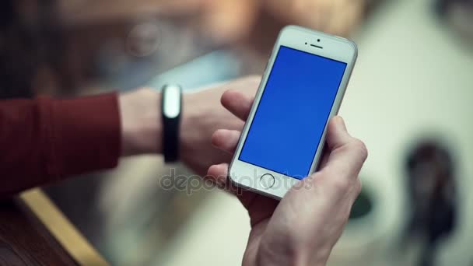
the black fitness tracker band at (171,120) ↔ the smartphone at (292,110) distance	13.7 centimetres
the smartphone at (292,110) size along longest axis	12.3 centimetres
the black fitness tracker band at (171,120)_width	1.4 centimetres
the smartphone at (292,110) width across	5.4 centimetres
